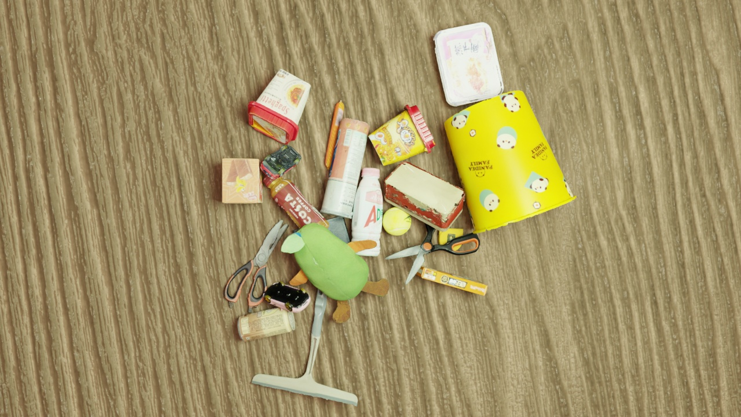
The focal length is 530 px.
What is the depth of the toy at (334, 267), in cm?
113.9
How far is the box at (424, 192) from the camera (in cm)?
116.1
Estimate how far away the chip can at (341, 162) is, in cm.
118.5
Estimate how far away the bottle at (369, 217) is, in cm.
119.9
